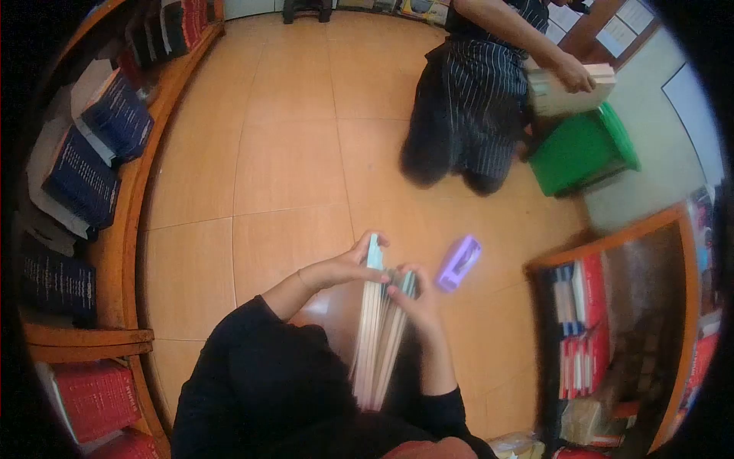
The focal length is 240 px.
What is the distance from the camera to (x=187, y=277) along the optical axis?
578 millimetres

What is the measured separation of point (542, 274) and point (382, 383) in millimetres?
780

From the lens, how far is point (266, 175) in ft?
2.48

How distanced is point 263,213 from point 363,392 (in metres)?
0.61

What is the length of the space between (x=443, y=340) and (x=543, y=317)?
0.70 m

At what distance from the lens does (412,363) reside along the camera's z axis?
1.250 feet

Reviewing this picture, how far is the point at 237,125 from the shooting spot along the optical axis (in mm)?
804

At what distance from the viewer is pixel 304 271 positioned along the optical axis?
38.0 centimetres

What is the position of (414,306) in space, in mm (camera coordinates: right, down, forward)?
(70, 110, 362)

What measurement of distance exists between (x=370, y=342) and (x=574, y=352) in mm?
883

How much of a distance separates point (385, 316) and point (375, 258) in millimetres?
97

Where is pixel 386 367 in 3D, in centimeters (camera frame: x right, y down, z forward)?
(2.4, 20.9, 33.9)

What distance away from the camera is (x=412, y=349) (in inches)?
15.30

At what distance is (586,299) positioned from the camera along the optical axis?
22.26 inches

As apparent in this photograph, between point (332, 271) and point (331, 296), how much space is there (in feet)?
1.05

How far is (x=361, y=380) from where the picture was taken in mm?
322

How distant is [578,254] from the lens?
631 mm

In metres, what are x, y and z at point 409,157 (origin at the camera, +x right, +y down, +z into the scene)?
(0.131, -0.278, 0.774)
